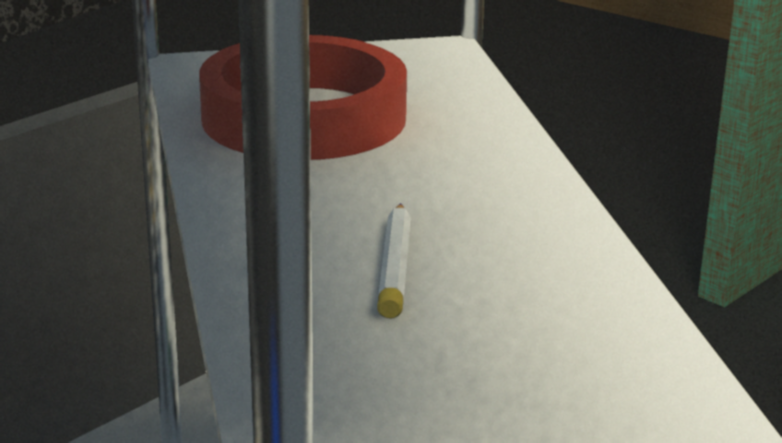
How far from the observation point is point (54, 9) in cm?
392.5

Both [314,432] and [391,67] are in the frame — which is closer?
[314,432]

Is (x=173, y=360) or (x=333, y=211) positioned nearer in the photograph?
(x=333, y=211)

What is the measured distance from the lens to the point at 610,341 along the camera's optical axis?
1.711 ft

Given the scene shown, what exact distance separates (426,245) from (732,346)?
80.00 inches

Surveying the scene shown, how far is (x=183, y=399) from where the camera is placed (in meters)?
1.009

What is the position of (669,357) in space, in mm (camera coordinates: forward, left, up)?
(513, -96, -47)

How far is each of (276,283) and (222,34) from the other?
144.49 inches

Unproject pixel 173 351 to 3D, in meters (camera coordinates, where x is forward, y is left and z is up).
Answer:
(0.847, 0.124, -0.074)

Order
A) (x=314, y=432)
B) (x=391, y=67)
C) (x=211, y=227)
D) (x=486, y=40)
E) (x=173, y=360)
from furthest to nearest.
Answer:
(x=486, y=40)
(x=173, y=360)
(x=391, y=67)
(x=211, y=227)
(x=314, y=432)

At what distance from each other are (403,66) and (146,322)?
483 millimetres

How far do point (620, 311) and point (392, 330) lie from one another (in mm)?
85

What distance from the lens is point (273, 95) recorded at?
0.836ft

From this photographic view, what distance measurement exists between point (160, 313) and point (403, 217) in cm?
28.5

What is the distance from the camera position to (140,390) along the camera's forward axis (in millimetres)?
1131

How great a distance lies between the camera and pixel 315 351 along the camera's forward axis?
513 millimetres

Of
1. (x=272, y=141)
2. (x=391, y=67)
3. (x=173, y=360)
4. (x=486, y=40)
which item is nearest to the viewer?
(x=272, y=141)

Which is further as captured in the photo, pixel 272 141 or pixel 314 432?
pixel 314 432

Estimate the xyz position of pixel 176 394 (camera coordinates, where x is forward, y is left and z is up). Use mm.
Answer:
(861, 125, -100)

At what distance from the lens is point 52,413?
1071 millimetres

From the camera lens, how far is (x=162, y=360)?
847 millimetres

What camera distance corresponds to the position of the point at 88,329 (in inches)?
42.15

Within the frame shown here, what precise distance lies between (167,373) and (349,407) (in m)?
0.387
